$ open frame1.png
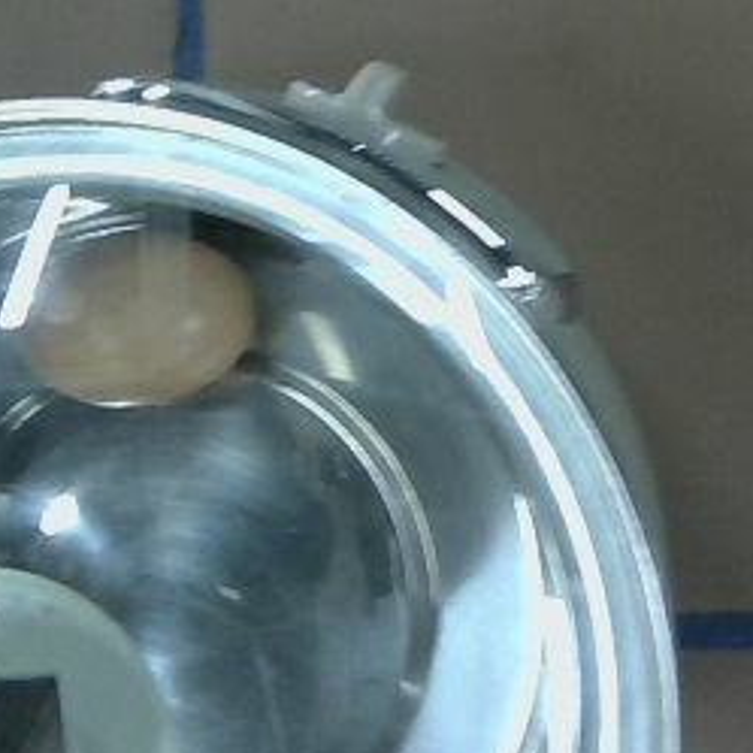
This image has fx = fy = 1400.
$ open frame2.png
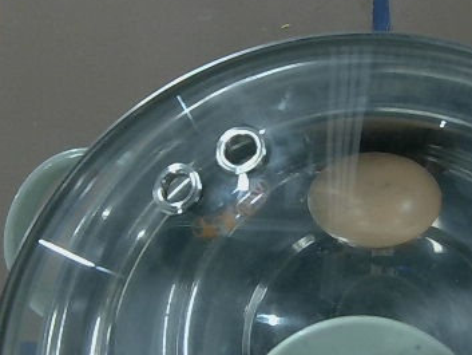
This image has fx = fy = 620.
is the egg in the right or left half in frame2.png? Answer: right
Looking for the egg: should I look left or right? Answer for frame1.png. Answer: left
